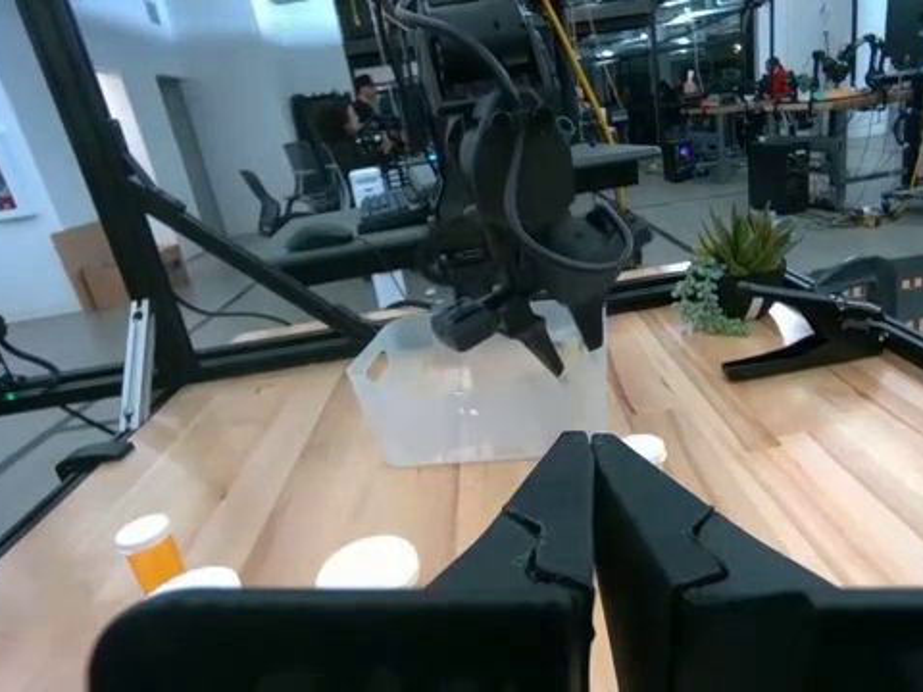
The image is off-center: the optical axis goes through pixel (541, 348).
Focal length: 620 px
<question>the fingertips are the origin. camera axes are x right, y down, z forward. where is the white-capped orange bottle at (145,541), in cm?</question>
<answer>(-21.9, 8.4, 22.1)</answer>
